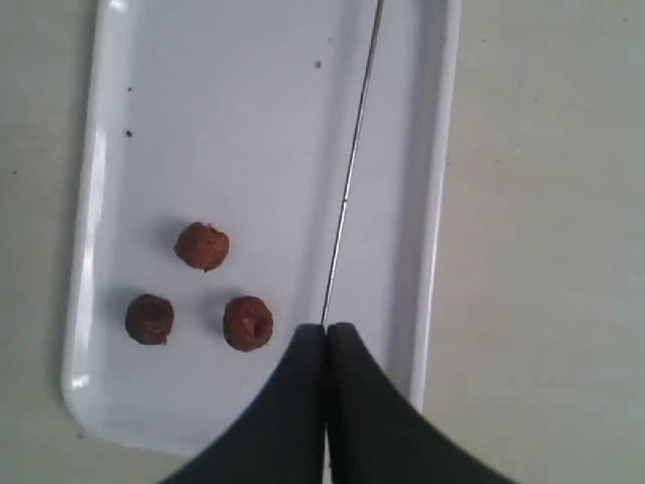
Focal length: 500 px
the thin metal skewer seen at (x=375, y=29) offset from gripper (L/R) = Right 2.7 centimetres.
tool-frame up/down offset to the thin metal skewer seen at (x=375, y=29) = Up 7.6 centimetres.
the white tray seen at (x=240, y=126) lateral offset from jaws = Left 4.2 centimetres.
gripper line to the white tray seen at (x=240, y=126), vertical (wrist cam) = Up 2.9 centimetres.
